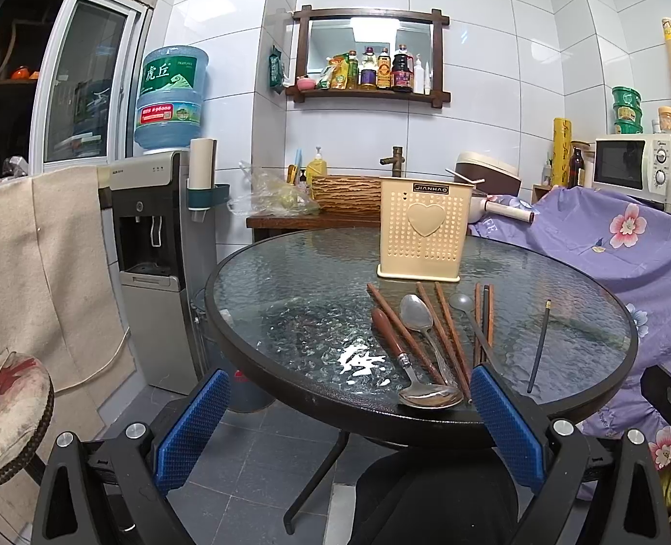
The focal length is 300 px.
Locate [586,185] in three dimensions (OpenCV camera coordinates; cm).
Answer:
(106.2, -38.5, 89.3)

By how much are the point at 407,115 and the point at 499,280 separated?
43.31 inches

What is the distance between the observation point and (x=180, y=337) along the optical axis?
960 mm

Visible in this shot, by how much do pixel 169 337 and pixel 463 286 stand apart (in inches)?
39.54

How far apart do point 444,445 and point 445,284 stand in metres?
0.298

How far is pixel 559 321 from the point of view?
31.3 cm

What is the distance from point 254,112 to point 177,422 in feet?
3.727

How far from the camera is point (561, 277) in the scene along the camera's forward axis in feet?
1.585

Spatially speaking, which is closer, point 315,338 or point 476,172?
point 315,338

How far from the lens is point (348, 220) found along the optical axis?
0.986 metres

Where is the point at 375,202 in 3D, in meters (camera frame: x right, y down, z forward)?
(0.135, -0.243, 1.002)

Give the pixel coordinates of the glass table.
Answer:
(275, 305)

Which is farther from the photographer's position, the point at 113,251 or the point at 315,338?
the point at 113,251

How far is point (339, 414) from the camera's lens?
205mm

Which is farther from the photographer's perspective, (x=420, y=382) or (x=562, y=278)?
(x=562, y=278)

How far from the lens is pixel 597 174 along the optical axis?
0.819 metres

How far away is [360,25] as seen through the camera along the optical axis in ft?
3.664

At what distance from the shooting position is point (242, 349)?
0.876 feet
